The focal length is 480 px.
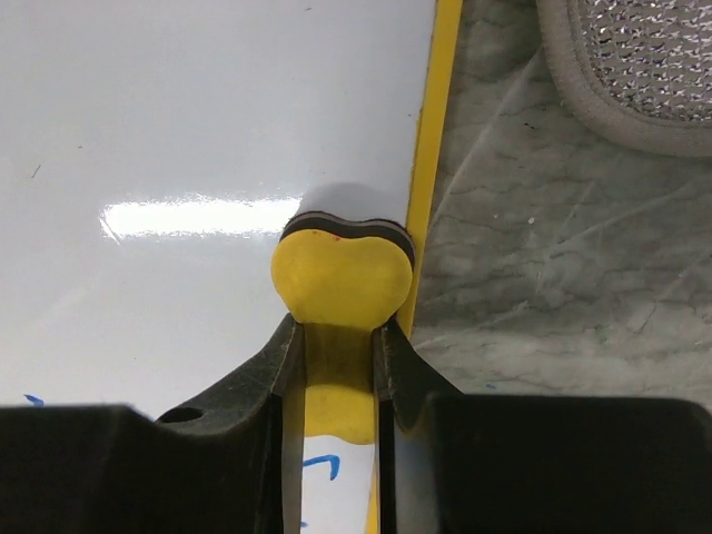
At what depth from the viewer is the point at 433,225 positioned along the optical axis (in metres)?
0.140

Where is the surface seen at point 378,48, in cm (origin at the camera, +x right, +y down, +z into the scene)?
(0.6, -5.3, 11.6)

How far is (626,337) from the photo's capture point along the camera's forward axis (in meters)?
0.152

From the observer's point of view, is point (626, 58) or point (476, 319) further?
point (476, 319)

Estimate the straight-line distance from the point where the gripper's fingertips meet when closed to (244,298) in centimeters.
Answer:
3.4

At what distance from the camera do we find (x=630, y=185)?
130 millimetres

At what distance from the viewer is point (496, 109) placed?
12.3 centimetres

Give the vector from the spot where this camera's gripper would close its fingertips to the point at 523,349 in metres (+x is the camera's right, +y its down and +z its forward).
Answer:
(0.057, 0.009, 0.008)

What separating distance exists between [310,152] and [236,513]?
0.092 metres

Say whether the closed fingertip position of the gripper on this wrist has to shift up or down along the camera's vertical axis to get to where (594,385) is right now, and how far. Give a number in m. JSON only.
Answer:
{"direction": "down", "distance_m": 0.022}

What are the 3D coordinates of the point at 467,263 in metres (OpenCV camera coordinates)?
(0.034, -0.001, 0.144)

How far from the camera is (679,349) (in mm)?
153

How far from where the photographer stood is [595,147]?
12.6cm

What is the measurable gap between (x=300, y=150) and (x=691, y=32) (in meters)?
0.091

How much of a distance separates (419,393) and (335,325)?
0.051 metres

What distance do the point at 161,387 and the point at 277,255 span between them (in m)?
0.081

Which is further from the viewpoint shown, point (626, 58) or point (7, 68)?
point (7, 68)

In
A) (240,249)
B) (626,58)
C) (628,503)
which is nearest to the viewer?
(628,503)

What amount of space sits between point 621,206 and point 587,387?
0.216ft

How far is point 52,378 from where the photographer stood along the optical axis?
0.575ft

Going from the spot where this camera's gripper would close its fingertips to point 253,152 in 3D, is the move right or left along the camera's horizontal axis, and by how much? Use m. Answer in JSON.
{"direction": "left", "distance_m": 0.025}

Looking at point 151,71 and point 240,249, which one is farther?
point 240,249

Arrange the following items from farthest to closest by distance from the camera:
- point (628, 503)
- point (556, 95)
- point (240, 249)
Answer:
point (240, 249) → point (556, 95) → point (628, 503)

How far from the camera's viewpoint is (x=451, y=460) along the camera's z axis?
0.033m

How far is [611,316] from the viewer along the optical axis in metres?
0.149

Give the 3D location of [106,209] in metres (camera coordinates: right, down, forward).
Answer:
(-0.073, -0.017, 0.142)

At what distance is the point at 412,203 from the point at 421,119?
2.3 centimetres
